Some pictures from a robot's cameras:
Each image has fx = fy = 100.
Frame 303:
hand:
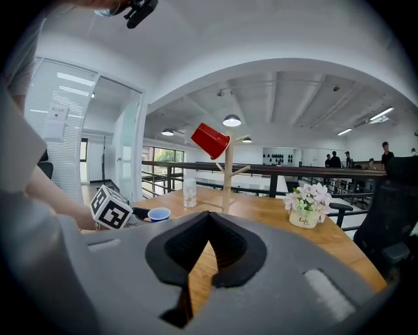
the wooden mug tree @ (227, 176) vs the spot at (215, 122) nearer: the wooden mug tree @ (227, 176)
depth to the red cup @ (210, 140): 0.2 m
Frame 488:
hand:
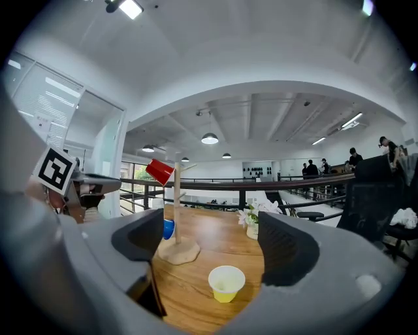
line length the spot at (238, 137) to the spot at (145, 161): 5.7 m
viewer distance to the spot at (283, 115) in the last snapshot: 3.1 m
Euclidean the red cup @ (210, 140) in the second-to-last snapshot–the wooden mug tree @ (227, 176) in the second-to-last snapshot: 0.1 m
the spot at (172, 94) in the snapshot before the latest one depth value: 1.4 m
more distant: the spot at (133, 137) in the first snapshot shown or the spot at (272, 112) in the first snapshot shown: the spot at (272, 112) in the first snapshot shown
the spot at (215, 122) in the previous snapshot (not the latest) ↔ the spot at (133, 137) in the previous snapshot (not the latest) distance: 4.8 m
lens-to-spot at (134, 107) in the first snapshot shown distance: 1.5 m
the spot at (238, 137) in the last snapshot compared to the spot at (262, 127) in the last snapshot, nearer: the spot at (262, 127) in the last snapshot
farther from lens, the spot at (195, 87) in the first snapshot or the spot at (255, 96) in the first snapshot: the spot at (255, 96) in the first snapshot
